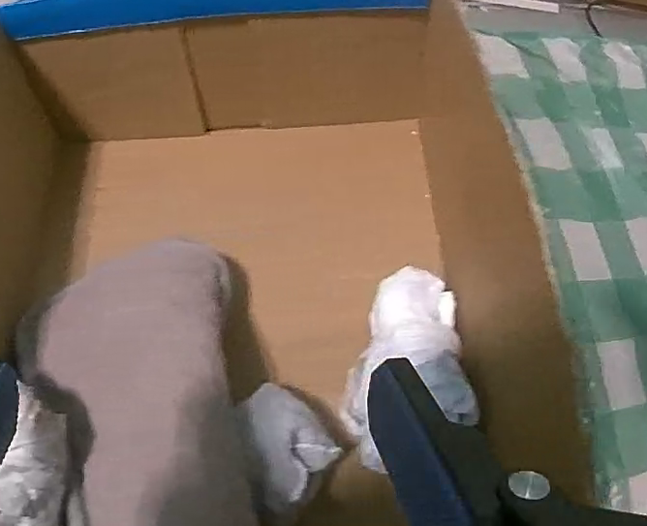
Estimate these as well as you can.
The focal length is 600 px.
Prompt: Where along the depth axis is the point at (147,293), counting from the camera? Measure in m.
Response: 0.246 m.

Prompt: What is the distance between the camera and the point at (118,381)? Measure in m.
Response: 0.229 m.

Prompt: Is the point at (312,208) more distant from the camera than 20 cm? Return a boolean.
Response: True

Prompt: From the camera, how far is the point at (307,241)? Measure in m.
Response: 0.311 m.

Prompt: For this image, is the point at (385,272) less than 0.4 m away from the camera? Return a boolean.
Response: True

